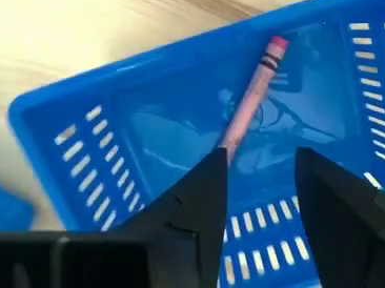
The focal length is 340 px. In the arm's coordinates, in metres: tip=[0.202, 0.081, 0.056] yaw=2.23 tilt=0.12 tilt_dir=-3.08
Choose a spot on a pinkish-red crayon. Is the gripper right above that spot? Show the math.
Pinkish-red crayon: pixel (250, 101)
Going straight down, the gripper lands at: (247, 106)
Offset right in the image ≈ 0.002 m
Offset up in the image ≈ 0.002 m
Image right, in the arm's axes = (cos(yaw), sin(yaw)) = (cos(2.23), sin(2.23)) = (-0.612, 0.790)
Image up, in the arm's axes = (-sin(yaw), cos(yaw)) = (-0.790, -0.612)
Move = offset right · image right + offset up · image up = 0.002 · (-0.612, 0.790) + 0.002 · (-0.790, -0.612) = (-0.003, 0.000) m
New position = tip + move = (0.202, 0.081) + (-0.003, 0.000) = (0.199, 0.081) m
Length of the move = √((-0.003)² + 0.000²) = 0.003 m
Lined up (within 0.02 m)? 0.003 < 0.02, so yes
